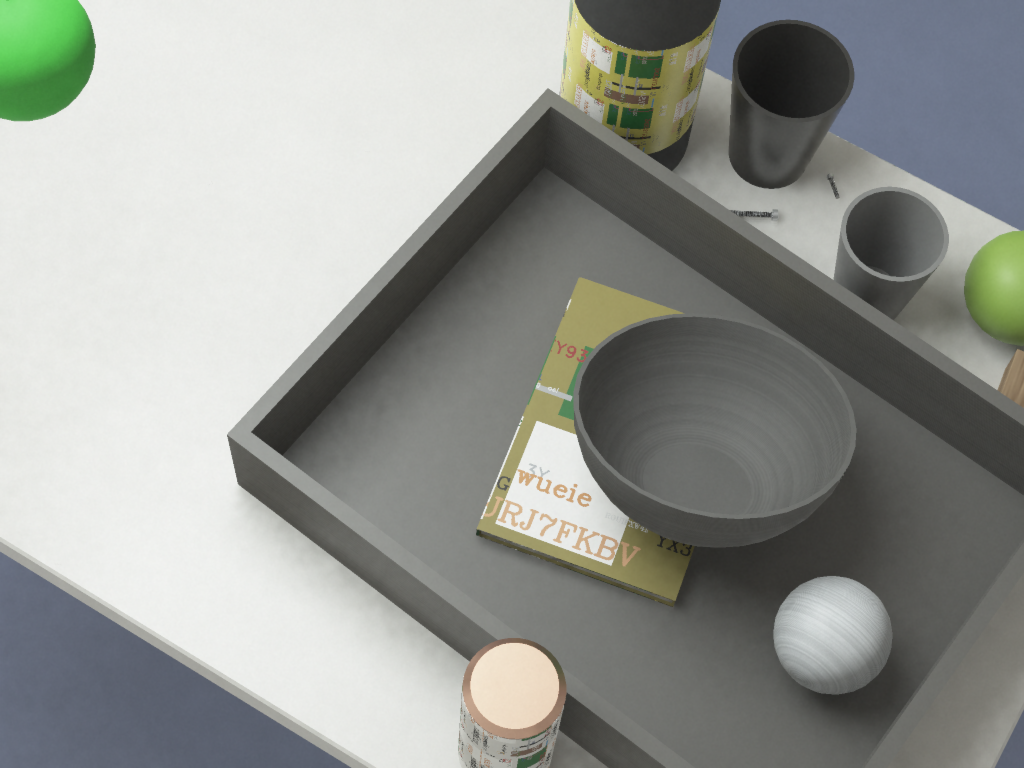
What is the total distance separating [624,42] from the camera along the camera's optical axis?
44.99 inches

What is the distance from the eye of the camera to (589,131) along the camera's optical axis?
1.215 meters

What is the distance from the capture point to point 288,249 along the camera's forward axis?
4.124 feet

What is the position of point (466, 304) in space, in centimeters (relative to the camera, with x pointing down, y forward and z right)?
(-5.0, 124.2, -2.9)

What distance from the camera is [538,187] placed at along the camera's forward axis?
4.201 ft

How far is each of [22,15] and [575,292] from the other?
468mm

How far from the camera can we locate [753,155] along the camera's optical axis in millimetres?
1255

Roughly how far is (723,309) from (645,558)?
18.0 centimetres

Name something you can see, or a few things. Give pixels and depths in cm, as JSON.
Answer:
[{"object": "cup", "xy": [889, 247], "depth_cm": 124.4}, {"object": "ball", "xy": [832, 635], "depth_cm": 109.3}]

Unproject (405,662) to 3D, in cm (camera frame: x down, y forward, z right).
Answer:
(16.1, 114.6, -6.2)

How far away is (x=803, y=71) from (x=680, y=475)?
281 mm

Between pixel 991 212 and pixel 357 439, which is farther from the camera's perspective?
pixel 991 212

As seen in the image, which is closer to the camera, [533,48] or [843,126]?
[533,48]

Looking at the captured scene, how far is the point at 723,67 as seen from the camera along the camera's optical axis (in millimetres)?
2081

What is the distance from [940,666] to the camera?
3.543ft

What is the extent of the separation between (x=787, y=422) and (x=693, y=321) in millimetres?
82

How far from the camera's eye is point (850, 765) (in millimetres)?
1128

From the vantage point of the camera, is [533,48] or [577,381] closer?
[577,381]
